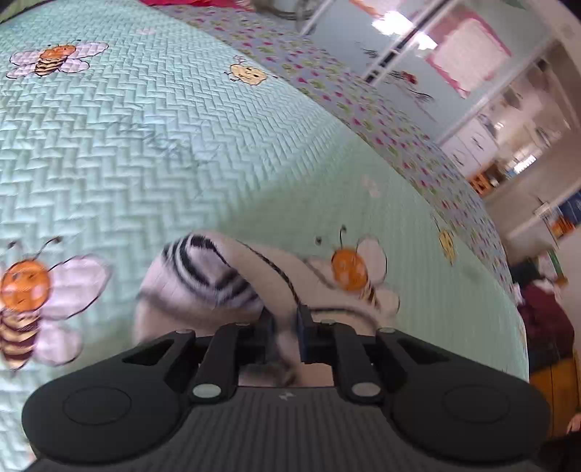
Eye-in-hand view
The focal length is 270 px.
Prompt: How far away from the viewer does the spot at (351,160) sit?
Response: 48.8 cm

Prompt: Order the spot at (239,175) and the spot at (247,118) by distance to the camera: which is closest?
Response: the spot at (239,175)

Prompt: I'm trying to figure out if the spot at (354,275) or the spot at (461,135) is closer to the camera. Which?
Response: the spot at (354,275)

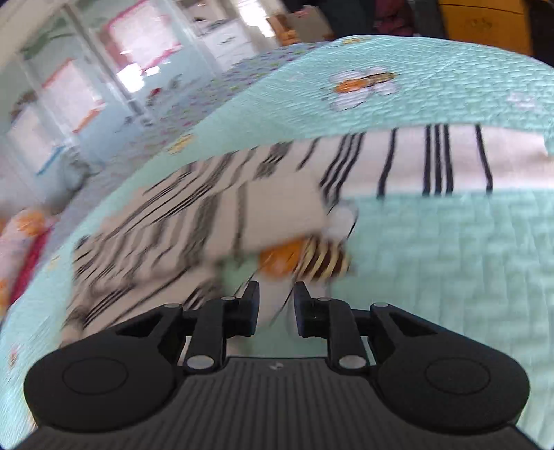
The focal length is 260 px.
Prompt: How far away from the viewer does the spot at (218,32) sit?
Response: 168.6 cm

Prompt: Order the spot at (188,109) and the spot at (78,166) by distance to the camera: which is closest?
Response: the spot at (188,109)

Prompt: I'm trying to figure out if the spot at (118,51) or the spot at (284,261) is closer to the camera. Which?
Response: the spot at (284,261)

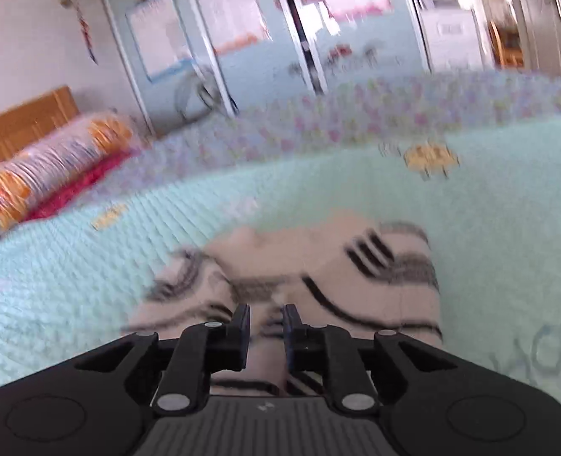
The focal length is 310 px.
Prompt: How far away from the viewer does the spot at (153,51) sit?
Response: 192.4 cm

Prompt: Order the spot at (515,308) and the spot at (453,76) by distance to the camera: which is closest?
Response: the spot at (515,308)

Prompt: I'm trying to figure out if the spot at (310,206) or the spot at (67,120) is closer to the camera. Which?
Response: the spot at (310,206)

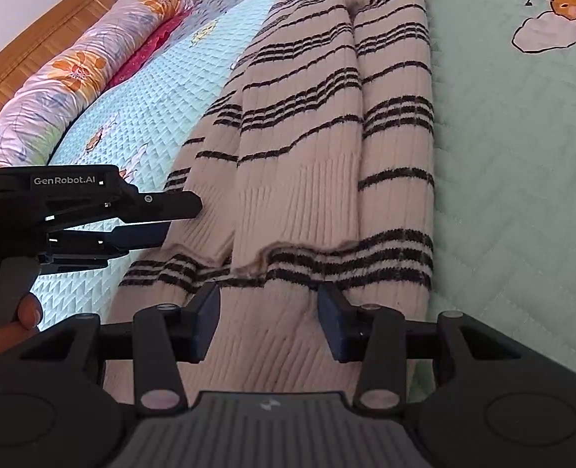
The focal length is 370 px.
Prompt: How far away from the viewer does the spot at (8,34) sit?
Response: 123.6 cm

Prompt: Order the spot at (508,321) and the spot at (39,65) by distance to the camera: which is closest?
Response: the spot at (508,321)

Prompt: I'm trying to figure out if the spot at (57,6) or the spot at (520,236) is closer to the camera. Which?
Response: the spot at (520,236)

